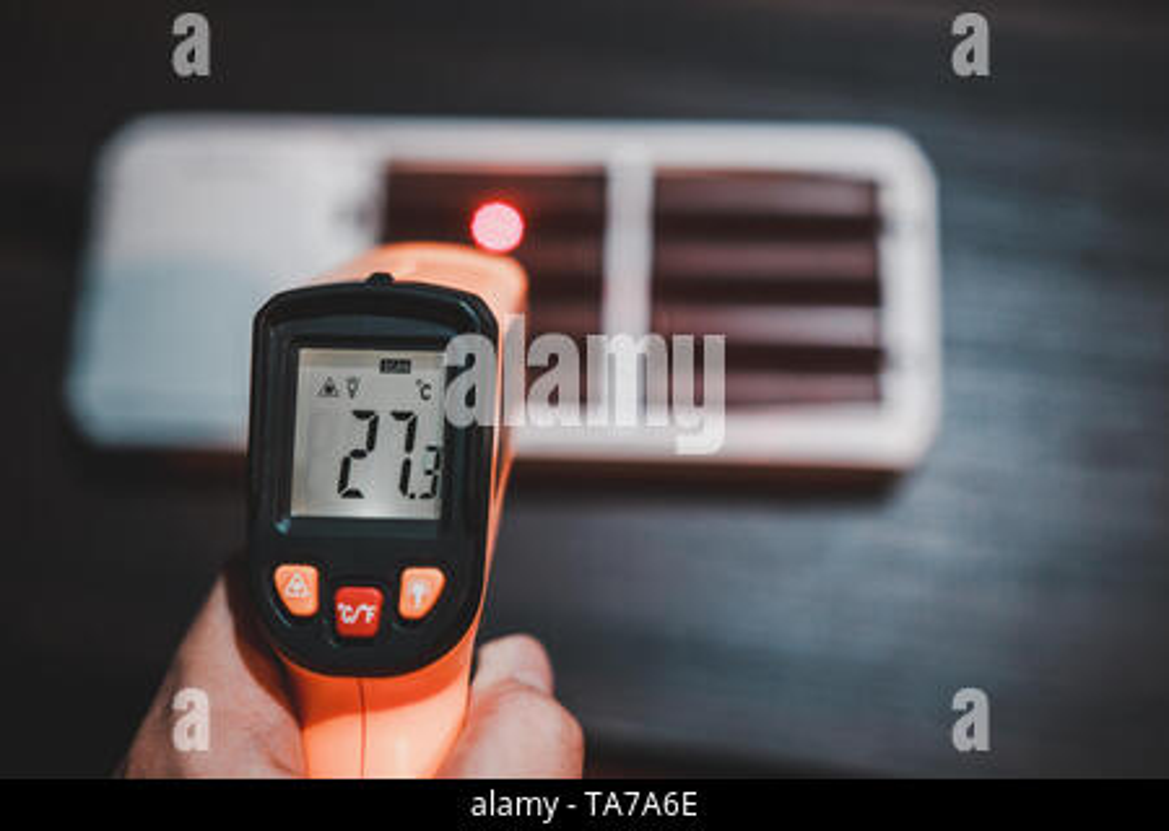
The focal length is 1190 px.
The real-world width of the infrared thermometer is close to 4.6 centimeters.
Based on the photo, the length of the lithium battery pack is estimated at 23.0 centimeters.
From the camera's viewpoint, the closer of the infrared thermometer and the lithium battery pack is the infrared thermometer.
